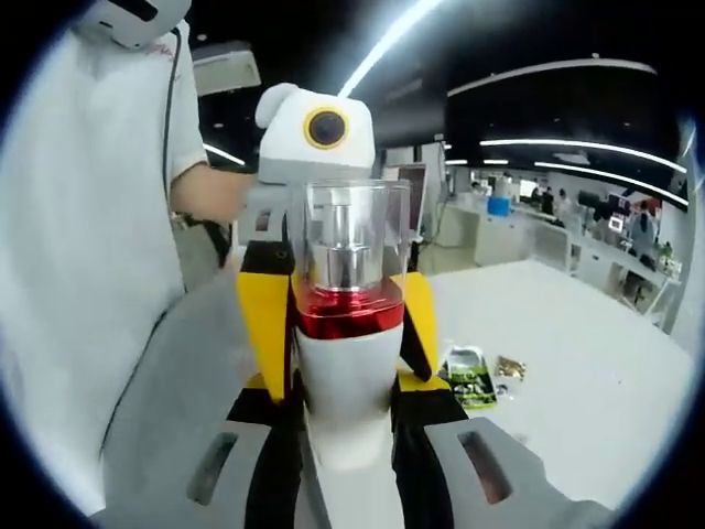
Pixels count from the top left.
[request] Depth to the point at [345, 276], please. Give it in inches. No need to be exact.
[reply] 3 inches
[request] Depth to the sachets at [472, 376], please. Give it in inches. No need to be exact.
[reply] 13 inches
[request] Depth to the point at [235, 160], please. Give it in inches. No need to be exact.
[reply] 161 inches
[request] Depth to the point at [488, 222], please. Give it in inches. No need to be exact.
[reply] 100 inches
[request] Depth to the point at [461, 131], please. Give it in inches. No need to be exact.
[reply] 160 inches
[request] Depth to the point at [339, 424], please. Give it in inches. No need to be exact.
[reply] 3 inches
